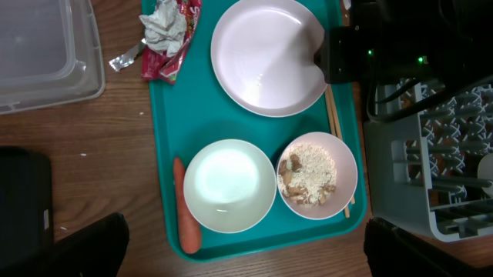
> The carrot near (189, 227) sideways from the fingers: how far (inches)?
left: 3.0 in
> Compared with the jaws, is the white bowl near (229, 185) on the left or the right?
left
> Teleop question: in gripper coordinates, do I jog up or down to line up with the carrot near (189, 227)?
down
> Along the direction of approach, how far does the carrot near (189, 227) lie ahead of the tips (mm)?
173 mm
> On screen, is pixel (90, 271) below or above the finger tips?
below
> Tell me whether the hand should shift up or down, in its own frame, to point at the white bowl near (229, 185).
down
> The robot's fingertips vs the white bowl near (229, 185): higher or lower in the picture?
lower
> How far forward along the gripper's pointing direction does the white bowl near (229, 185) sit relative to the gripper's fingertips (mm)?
225 mm
